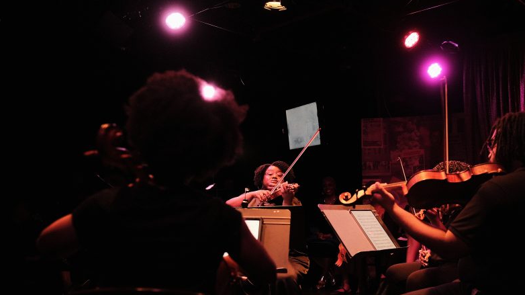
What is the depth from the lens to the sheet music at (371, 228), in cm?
314.8
